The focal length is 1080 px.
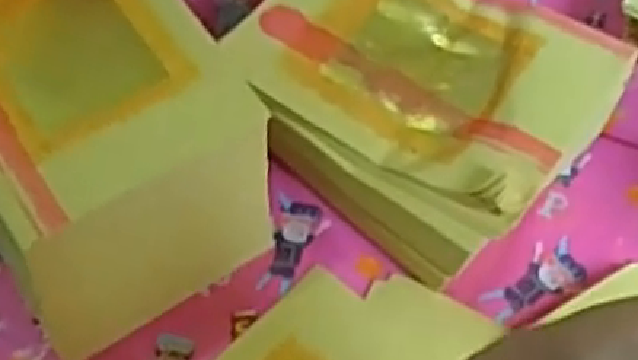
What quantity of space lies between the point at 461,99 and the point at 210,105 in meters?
0.165

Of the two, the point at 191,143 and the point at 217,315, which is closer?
the point at 191,143

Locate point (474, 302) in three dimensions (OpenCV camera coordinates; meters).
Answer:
(0.105, 0.083, 0.725)

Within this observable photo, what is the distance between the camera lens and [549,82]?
0.671 metres

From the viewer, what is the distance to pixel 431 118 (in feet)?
2.238

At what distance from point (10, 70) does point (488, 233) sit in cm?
30.0

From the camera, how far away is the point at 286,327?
2.326 feet

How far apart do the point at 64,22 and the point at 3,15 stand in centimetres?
3.7

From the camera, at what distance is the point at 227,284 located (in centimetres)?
72.7

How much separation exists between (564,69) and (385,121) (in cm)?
11.7

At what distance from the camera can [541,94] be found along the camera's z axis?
668mm

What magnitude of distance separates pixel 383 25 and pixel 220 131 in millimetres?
153

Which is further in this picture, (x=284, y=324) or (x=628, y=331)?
(x=284, y=324)

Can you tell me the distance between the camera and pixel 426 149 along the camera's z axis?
0.670m

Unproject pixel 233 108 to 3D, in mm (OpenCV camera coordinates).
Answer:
(-49, -41, 629)

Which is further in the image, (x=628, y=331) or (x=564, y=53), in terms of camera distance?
(x=564, y=53)

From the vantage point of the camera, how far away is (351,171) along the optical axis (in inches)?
26.85

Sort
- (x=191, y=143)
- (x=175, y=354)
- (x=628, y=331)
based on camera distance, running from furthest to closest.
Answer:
(x=175, y=354)
(x=191, y=143)
(x=628, y=331)

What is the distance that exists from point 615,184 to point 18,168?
0.404 m

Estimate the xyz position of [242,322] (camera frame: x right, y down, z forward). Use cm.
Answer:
(-5.0, 9.4, 71.1)

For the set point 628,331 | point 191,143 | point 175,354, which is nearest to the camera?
point 628,331

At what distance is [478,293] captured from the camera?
0.726 metres

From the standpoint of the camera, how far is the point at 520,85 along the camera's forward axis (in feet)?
2.223
